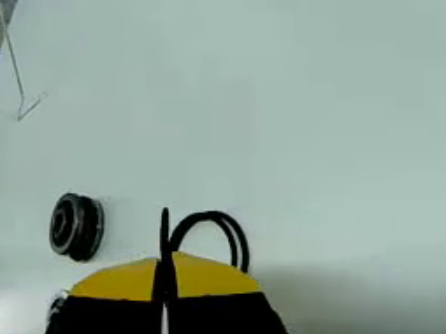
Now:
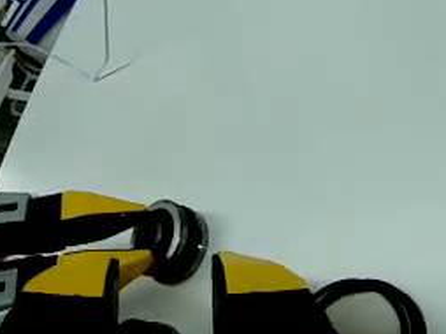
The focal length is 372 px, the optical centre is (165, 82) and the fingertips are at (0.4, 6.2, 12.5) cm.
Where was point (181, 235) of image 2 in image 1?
[78, 220]
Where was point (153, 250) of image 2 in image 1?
[61, 237]
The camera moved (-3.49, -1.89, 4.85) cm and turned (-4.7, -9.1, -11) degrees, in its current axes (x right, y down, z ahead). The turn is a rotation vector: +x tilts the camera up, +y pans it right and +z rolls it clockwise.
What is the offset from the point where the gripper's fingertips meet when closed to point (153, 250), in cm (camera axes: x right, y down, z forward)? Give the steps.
In image 1: (61, 237)
Lens distortion: noticeable, but triangulation still works here
With the camera's turn undone = (61, 237) rotated by (4.7, 9.1, 11) degrees = (101, 182)
Disparity in y = 182 - 250 = -68 px
Pixels from centre = 182 - 82 = 100 px
Depth = (focal length × move down - pixels from centre × move ahead) / disparity = (372 × (-1.89) - 100 × 4.85) / (-68) = (-703.08 - 485) / (-68) = -1188.08 / (-68) = 17.5 cm
Right of the camera ≈ -0.6 cm
Down from the camera ≈ 8.5 cm
Offset = (right, down, depth) - fingertips = (-0.6, 8.5, 17.5) - (0.4, 6.2, 12.5) = (-1.0, 2.3, 5.0) cm
Between the fingers? no
